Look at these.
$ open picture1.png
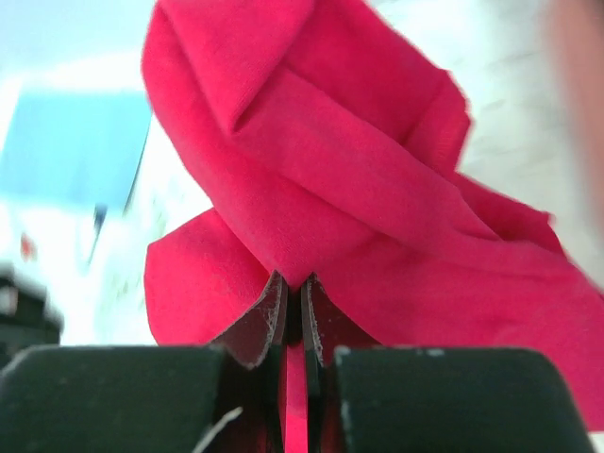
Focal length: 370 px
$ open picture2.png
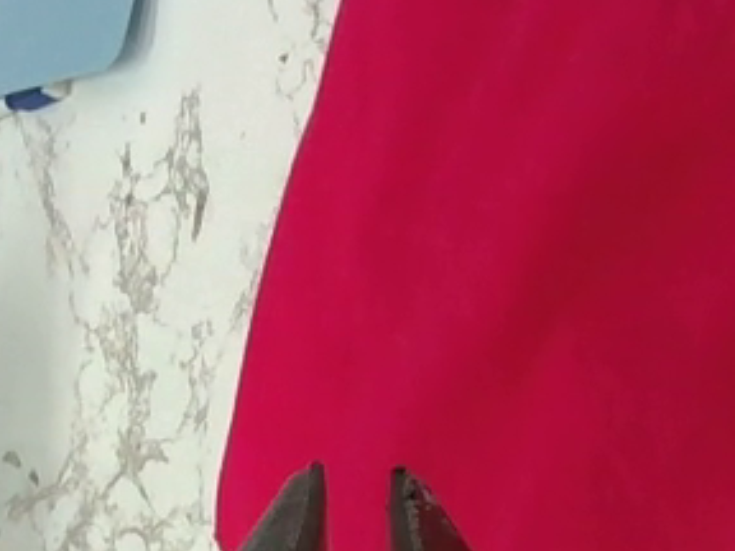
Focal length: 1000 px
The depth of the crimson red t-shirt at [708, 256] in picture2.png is 22 cm.
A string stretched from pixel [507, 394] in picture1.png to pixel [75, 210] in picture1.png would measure 70 cm.
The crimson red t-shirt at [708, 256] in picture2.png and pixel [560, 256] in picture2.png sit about 4 cm from each other.
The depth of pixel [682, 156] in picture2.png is 23 cm.
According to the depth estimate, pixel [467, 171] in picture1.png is 44 cm from the camera.
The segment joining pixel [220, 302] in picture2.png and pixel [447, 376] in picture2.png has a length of 14 cm.
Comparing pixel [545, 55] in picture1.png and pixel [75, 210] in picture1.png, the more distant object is pixel [75, 210] in picture1.png.
